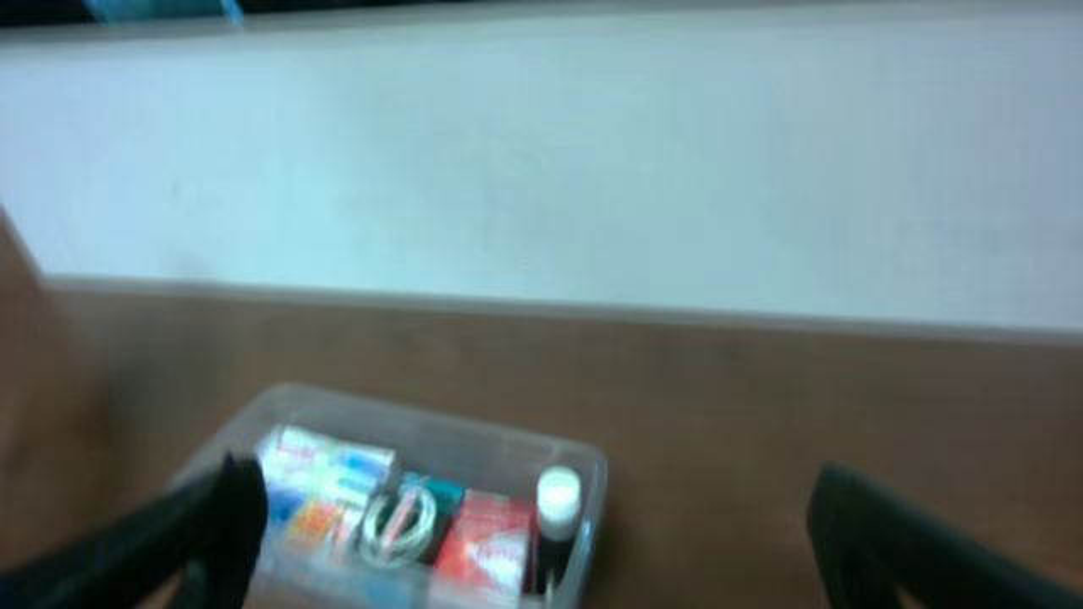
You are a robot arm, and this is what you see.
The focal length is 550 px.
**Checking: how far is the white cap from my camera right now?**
0.371 m

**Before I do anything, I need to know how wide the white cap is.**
0.028 m

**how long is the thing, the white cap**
0.047 m

